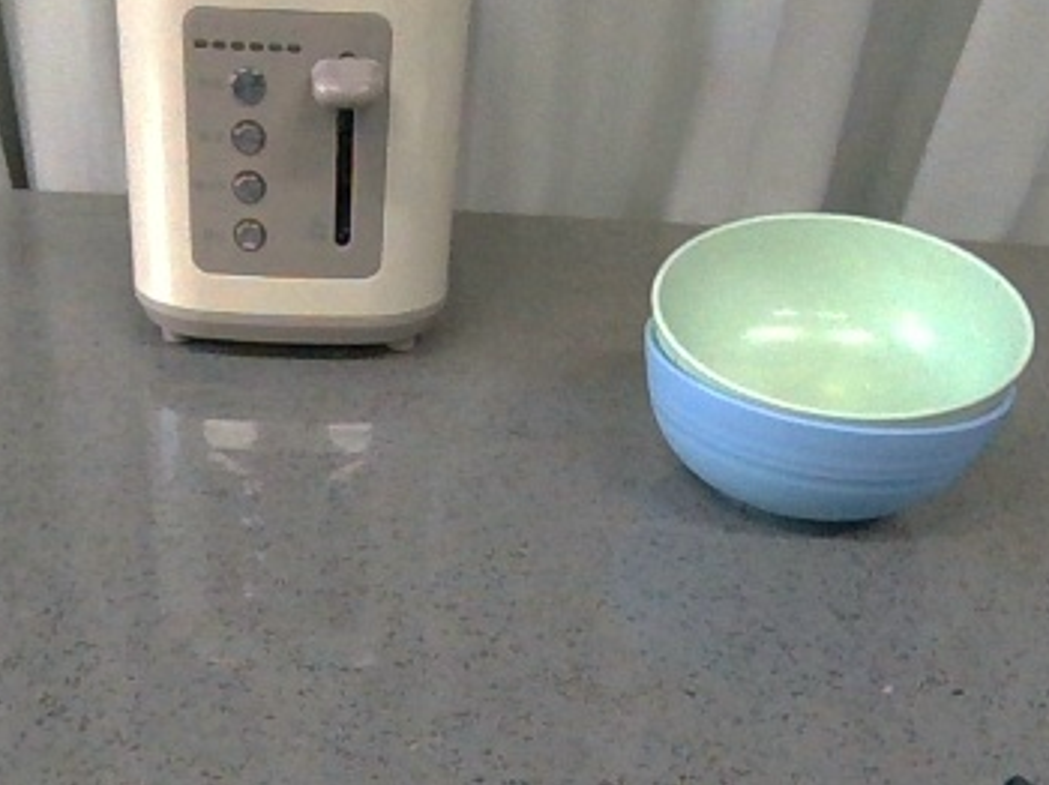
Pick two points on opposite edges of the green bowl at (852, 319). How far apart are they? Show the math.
True size ≈ 13.3 cm
Opposite edges: (656, 294), (1033, 341)
Size in pixels = √((1033 - 656)² + (341 - 294)²) = 380 px
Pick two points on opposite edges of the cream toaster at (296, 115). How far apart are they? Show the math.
True size ≈ 14.1 cm
Opposite edges: (123, 108), (455, 122)
Size in pixels = √((455 - 123)² + (122 - 108)²) = 332 px
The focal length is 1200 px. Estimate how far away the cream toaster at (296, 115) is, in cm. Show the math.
Distance from the camera = focal length × true size / size in pixels = 1200 × 14.1 / 332 = 51.0 cm
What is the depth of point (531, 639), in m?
0.39
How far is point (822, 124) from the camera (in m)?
0.73
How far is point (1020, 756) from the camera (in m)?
0.35
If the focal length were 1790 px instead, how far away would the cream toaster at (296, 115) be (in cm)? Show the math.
Distance from the camera = focal length × true size / size in pixels = 1790 × 14.1 / 332 = 76.0 cm
